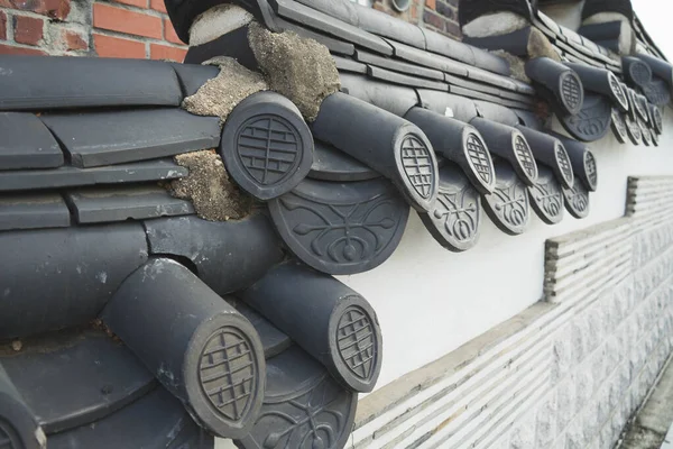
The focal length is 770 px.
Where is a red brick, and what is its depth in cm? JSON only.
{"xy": [118, 47], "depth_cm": 216.0}
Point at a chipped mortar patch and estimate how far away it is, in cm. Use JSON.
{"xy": [295, 67], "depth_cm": 137.3}
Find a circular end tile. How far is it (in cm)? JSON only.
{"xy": [226, 375], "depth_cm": 106.4}
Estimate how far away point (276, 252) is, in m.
1.294
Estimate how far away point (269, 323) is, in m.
1.285
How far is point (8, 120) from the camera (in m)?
1.064
